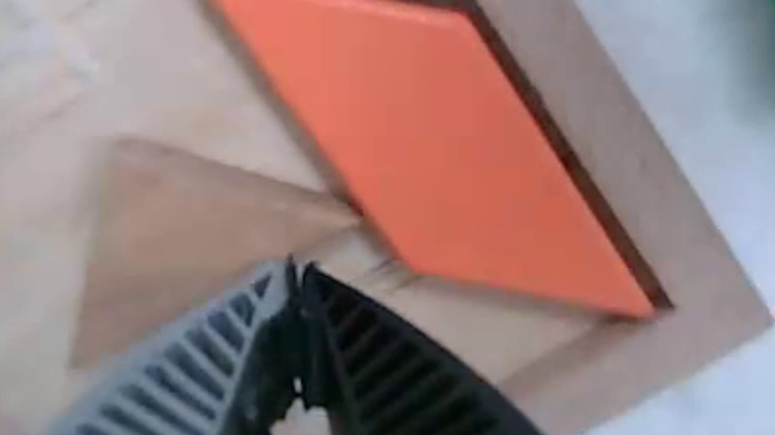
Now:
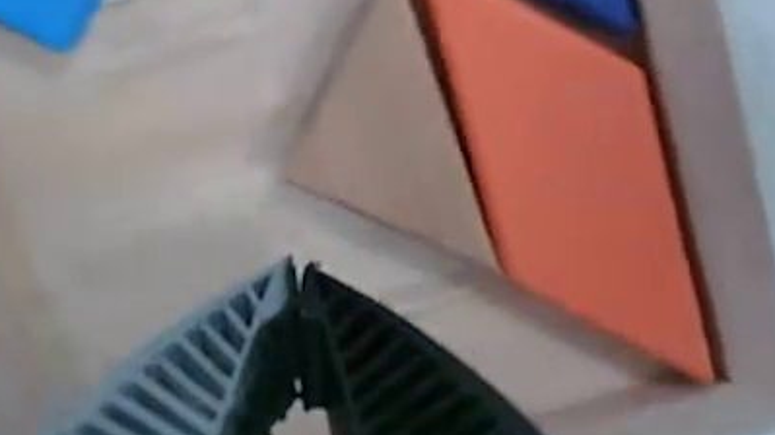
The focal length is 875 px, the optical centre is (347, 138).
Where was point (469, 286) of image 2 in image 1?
[379, 277]
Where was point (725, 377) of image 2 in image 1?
[666, 304]
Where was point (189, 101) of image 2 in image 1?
[46, 174]
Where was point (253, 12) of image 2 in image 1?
[74, 70]
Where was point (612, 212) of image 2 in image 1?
[485, 172]
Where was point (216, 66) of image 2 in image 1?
[59, 133]
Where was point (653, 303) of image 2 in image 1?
[559, 252]
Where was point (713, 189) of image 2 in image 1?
[586, 117]
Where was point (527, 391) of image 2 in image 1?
[473, 364]
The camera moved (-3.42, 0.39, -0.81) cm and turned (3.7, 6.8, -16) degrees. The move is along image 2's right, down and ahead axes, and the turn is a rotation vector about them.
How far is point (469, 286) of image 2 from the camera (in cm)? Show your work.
In image 1: (379, 277)
Lens distortion: small
With the camera's turn undone = (379, 277) rotated by (-3.7, -6.8, 16) degrees = (228, 325)
Disparity in x = 228 − 469 = -241 px
Pixels from centre = 228 − 347 = -119 px
Depth = (focal length × move right − pixels from centre × move ahead) / disparity = (875 × (-3.42) − (-119) × (-0.81)) / (-241) = (-2992.5 − 96.39) / (-241) = -3088.89 / (-241) = 12.8 cm
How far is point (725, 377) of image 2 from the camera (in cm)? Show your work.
In image 1: (666, 304)
Lens distortion: small
With the camera's turn undone = (666, 304) rotated by (-3.7, -6.8, 16) degrees = (494, 423)
Disparity in x = 494 − 725 = -231 px
Pixels from centre = 494 − 347 = 147 px
Depth = (focal length × move right − pixels from centre × move ahead) / disparity = (875 × (-3.42) − 147 × (-0.81)) / (-231) = (-2992.5 − (-119.07)) / (-231) = -2873.43 / (-231) = 12.4 cm
